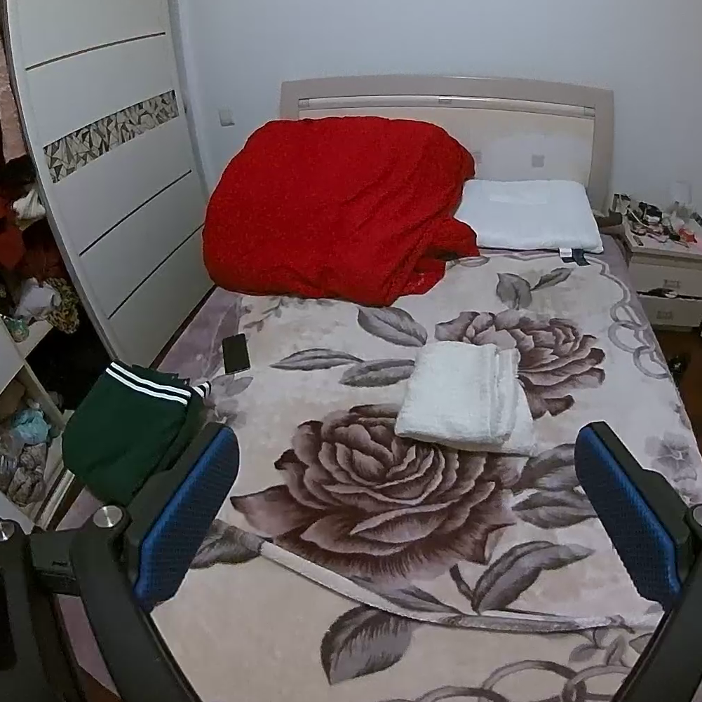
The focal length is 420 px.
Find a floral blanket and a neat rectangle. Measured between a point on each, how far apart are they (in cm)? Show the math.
Floral blanket: pixel (541, 568), depth ≈ 53.8 cm
Neat rectangle: pixel (466, 405), depth ≈ 78.5 cm
Difference across the image ≈ 23.9 cm
Depth difference = 78.5 − 53.8 = 24.7 cm
Straight-line distance = √(difference across the image² + depth difference²) = √(23.9² + 24.7²) = 34.4 cm
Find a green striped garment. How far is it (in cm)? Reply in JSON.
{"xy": [128, 429], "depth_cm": 67.4}
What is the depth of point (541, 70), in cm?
134.4
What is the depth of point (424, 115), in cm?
147.5
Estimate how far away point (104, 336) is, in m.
1.236
